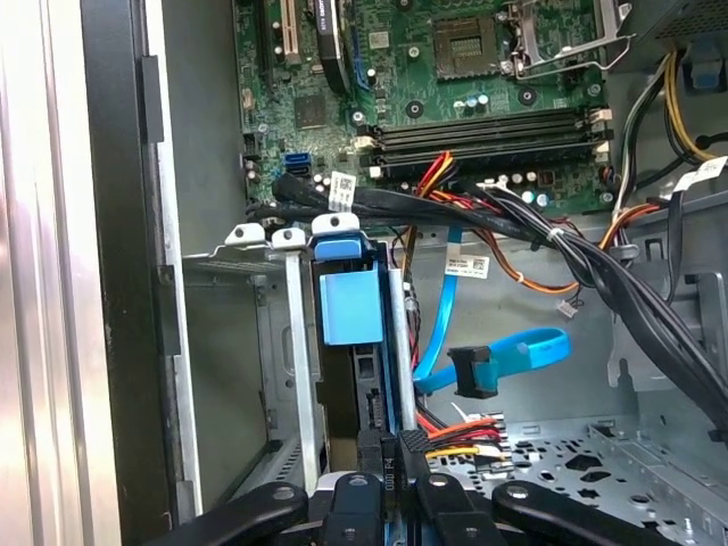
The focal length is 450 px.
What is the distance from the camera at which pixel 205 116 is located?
246mm

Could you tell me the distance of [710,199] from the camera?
199 mm

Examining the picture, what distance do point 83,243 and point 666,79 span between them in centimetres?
41.5

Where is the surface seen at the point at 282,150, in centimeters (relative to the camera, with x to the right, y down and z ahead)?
(-5.4, -8.7, 30.8)

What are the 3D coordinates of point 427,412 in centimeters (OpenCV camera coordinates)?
(3.2, 6.6, 22.1)

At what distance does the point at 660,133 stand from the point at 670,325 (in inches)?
6.43

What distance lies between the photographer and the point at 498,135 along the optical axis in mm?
290

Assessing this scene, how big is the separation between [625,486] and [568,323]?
111mm

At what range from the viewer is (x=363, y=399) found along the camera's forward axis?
0.168 meters

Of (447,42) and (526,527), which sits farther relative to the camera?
(447,42)

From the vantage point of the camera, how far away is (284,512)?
9.6cm

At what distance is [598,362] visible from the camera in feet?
1.008

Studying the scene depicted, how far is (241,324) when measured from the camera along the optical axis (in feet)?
0.942

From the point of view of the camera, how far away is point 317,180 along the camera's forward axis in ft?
0.983

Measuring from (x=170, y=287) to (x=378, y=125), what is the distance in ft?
0.651

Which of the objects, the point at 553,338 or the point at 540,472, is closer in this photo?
the point at 553,338

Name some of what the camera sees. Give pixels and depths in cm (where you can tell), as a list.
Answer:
- flat blue cable (534,347)
- disk (349,308): 16.5 cm
- green motherboard (456,69): 30.1 cm

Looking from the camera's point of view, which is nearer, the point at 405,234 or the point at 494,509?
the point at 494,509
